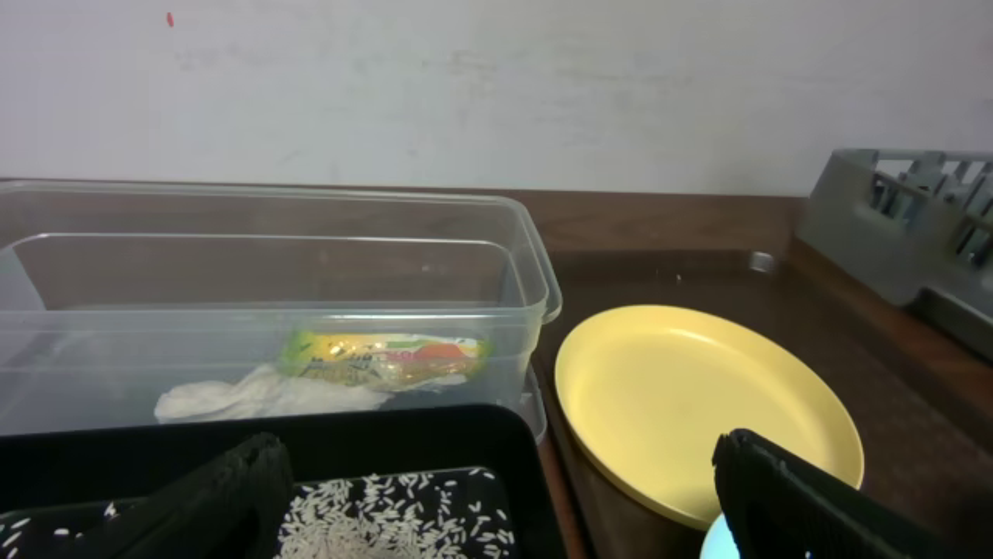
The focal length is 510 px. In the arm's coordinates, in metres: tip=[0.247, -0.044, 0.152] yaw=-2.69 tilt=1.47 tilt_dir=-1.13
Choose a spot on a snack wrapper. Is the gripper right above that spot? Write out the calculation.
Snack wrapper: pixel (390, 356)
Where the gripper would land: below the picture
Gap right in the picture ≈ -0.051 m
Gap up in the picture ≈ 0.166 m
Picture right, in the arm's axes = (cos(yaw), sin(yaw)) = (cos(-2.69), sin(-2.69)) = (-0.900, -0.436)
Picture up, in the arm's axes = (-sin(yaw), cos(yaw)) = (0.436, -0.900)
Move = gap right * picture right + gap up * picture up = -0.051 * (-0.900, -0.436) + 0.166 * (0.436, -0.900) = (0.118, -0.127) m
Goal = tip + move = (0.247, -0.044) + (0.118, -0.127) = (0.365, -0.171) m
Distance to move = sqrt(0.118^2 + (-0.127)^2) = 0.173 m
Lined up (within 0.02 m)? 0.173 >= 0.02, so no
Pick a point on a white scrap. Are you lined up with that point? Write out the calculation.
White scrap: pixel (235, 395)
Where the gripper would land: below the picture
Gap right in the picture ≈ -0.130 m
Gap up in the picture ≈ 0.136 m
Picture right, in the arm's axes = (cos(yaw), sin(yaw)) = (cos(-2.69), sin(-2.69)) = (-0.900, -0.436)
Picture up, in the arm's axes = (-sin(yaw), cos(yaw)) = (0.436, -0.900)
Move = gap right * picture right + gap up * picture up = -0.130 * (-0.900, -0.436) + 0.136 * (0.436, -0.900) = (0.176, -0.066) m
Goal = tip + move = (0.247, -0.044) + (0.176, -0.066) = (0.423, -0.110) m
Distance to move = sqrt(0.176^2 + (-0.066)^2) = 0.188 m
Lined up (within 0.02 m)? 0.188 >= 0.02, so no
